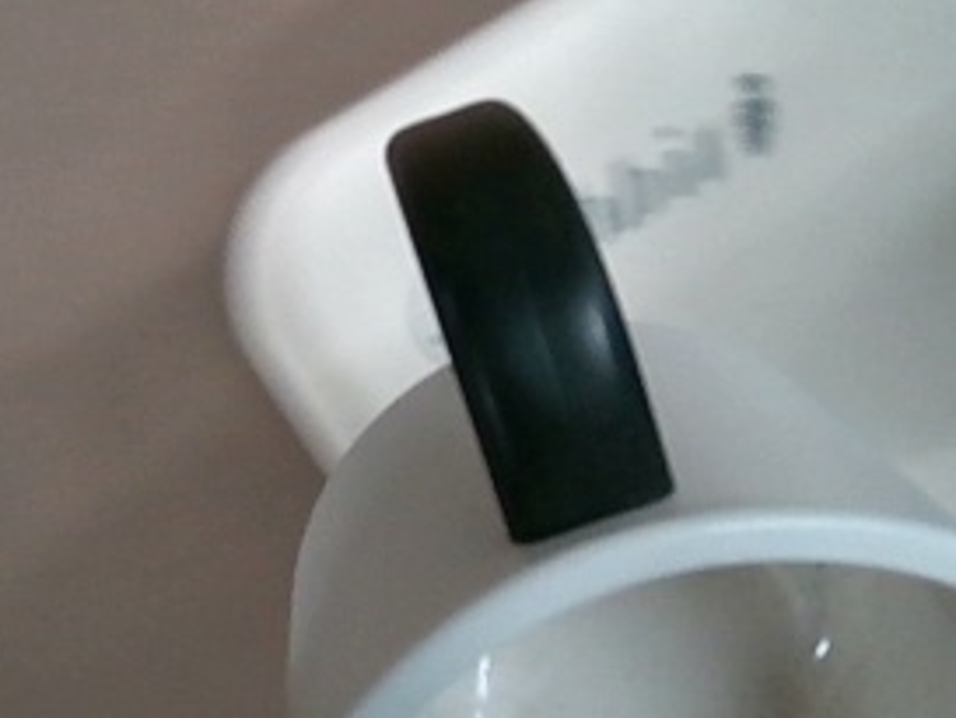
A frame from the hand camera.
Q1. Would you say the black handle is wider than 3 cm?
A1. No.

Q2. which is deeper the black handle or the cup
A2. cup

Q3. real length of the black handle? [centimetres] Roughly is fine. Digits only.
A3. 4

